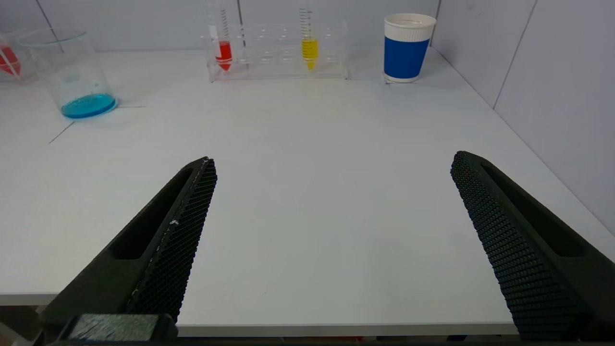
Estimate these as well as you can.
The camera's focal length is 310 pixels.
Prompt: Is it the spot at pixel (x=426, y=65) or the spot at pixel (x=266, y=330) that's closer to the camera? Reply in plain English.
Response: Between the spot at pixel (x=426, y=65) and the spot at pixel (x=266, y=330), the one more in the foreground is the spot at pixel (x=266, y=330).

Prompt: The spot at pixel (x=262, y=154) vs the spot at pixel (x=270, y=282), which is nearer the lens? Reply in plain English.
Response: Comparing the spot at pixel (x=262, y=154) and the spot at pixel (x=270, y=282), the smaller distance from the camera belongs to the spot at pixel (x=270, y=282).

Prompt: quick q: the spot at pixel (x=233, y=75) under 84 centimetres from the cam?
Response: yes

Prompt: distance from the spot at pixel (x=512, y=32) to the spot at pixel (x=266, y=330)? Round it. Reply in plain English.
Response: In the real scene, the spot at pixel (x=512, y=32) and the spot at pixel (x=266, y=330) are separated by 44 centimetres, point to point.

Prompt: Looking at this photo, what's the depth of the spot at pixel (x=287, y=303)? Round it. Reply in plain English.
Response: In this image, the depth of the spot at pixel (x=287, y=303) is roughly 22 centimetres.

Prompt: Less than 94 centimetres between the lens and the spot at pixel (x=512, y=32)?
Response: yes

